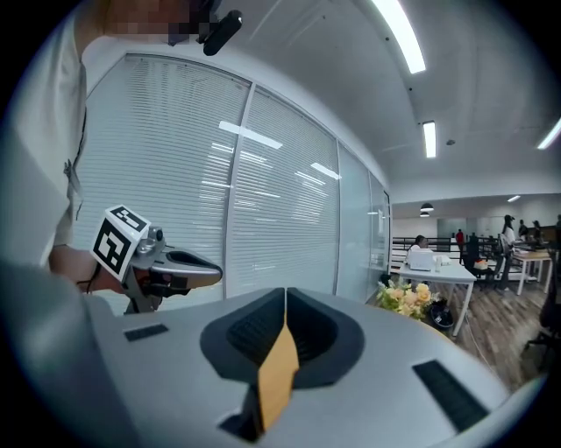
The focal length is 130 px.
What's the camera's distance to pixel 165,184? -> Pixel 165,184 sits about 495 mm away.
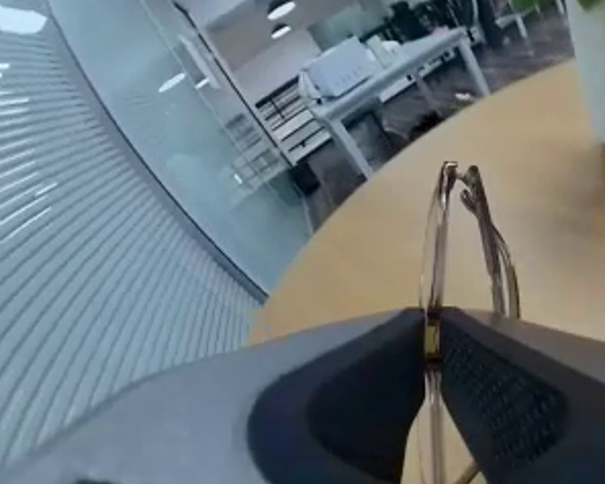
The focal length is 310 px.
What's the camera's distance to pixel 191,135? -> Pixel 191,135 sits about 1365 mm away.
